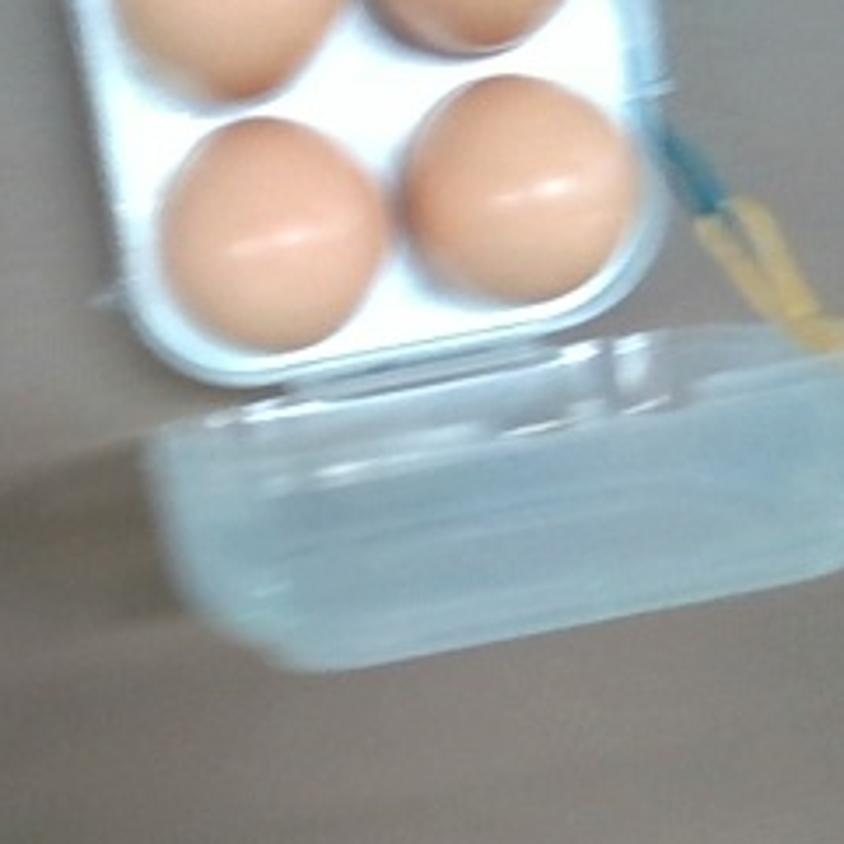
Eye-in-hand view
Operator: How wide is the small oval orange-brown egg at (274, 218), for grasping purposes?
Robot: 4 cm.
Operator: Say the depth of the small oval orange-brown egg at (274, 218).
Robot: 23 cm.
